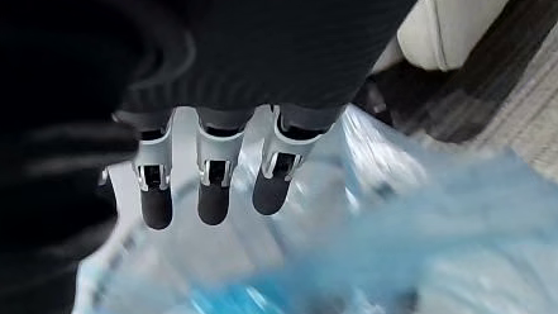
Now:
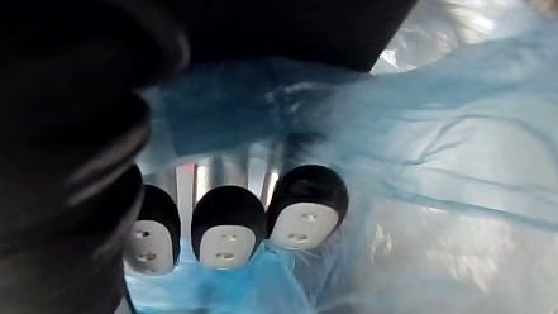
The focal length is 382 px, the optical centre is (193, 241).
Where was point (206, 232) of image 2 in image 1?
moved
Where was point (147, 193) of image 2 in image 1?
on the gripper
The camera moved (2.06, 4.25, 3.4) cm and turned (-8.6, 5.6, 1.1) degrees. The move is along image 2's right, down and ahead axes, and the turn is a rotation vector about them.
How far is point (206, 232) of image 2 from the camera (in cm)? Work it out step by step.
Same point in image 1: it moved, so can't triangulate
Depth by eye ≈ 11.4 cm
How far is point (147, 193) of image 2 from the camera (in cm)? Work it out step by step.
Same point in image 1: it moves with the camera, so can't triangulate
Depth by eye ≈ 10.1 cm
